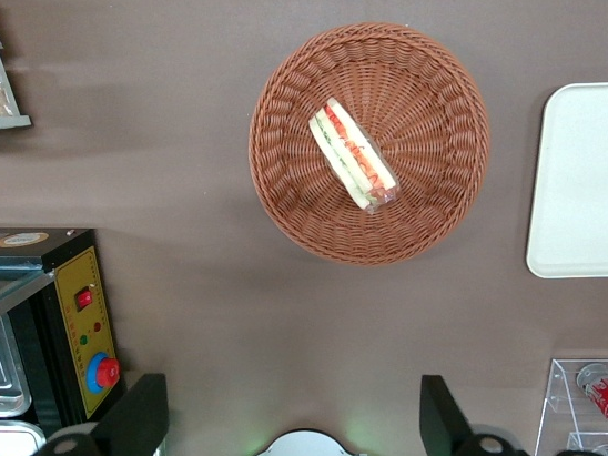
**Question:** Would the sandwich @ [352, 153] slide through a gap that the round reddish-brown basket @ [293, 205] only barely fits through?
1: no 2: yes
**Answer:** 2

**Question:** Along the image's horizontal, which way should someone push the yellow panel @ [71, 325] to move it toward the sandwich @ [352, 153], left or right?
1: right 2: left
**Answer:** 1

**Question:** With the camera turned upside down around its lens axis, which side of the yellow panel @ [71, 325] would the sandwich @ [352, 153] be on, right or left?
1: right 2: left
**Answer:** 2

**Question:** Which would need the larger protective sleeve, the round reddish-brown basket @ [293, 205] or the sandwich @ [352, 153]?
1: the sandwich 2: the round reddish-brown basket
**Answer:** 2

